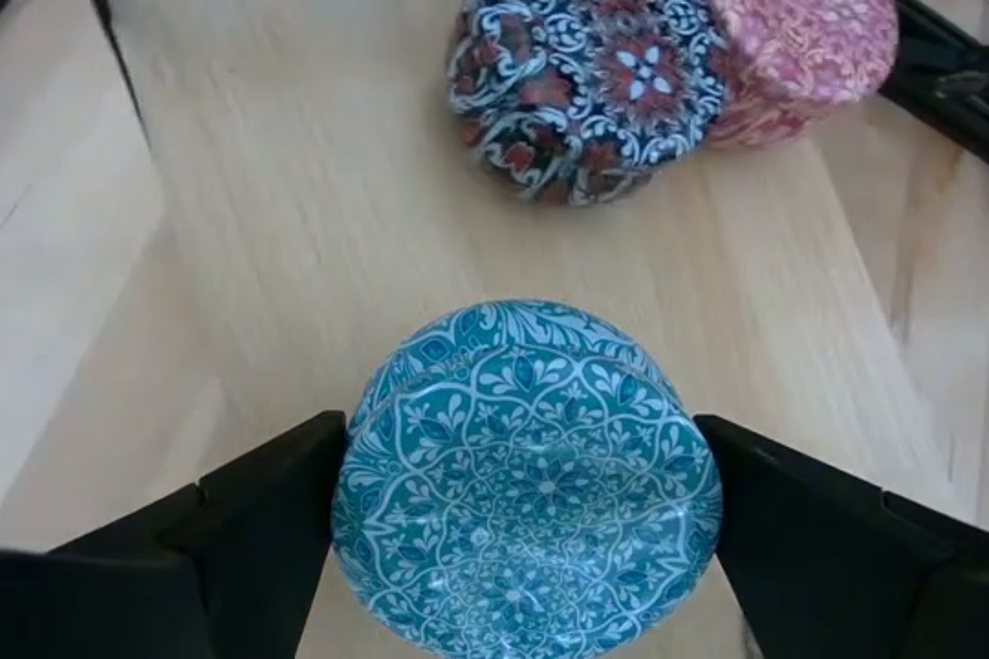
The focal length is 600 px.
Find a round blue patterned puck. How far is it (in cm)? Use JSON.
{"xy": [526, 496], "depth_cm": 8.6}
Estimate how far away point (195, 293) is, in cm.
12.9
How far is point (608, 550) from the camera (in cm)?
9.1
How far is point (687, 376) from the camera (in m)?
0.162
